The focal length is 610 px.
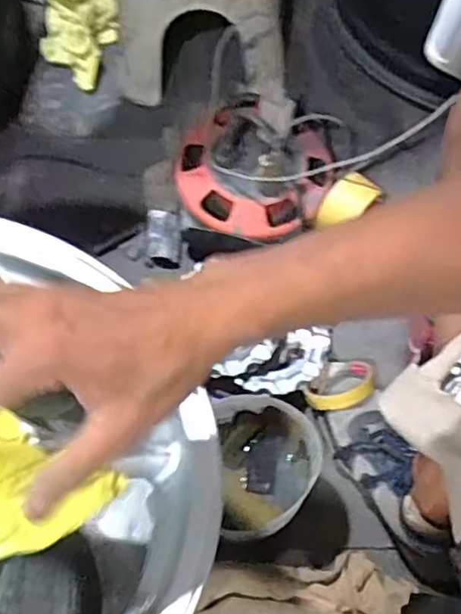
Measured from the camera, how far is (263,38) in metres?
0.912

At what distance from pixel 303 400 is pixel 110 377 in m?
0.451

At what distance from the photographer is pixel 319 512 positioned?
27.20 inches

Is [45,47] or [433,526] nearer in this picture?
[433,526]

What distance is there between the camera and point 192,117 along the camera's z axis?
0.954m

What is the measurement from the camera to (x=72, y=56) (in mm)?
999

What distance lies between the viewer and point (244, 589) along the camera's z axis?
2.001ft

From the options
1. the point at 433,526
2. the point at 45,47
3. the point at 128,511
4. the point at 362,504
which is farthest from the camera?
the point at 45,47

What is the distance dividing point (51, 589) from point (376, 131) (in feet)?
2.642

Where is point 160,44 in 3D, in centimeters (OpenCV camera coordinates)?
(-8.9, -33.5, 91.9)

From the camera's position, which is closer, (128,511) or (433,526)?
(128,511)

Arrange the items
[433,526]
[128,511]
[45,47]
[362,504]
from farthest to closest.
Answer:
[45,47] > [362,504] > [433,526] > [128,511]

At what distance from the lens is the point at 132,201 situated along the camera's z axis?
933 mm

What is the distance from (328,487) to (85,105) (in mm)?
659

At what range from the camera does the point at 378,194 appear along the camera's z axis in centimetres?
80.8

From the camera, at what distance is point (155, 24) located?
894mm

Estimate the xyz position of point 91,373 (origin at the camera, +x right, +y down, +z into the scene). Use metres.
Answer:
(-0.068, 0.036, 0.303)

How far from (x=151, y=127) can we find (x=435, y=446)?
0.677 metres

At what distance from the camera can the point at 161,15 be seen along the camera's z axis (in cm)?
88.6

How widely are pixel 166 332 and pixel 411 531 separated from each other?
1.411 feet

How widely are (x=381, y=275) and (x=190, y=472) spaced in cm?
19.9

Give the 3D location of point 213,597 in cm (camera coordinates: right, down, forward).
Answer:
(-1.9, 31.3, 60.2)

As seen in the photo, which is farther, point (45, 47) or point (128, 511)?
point (45, 47)
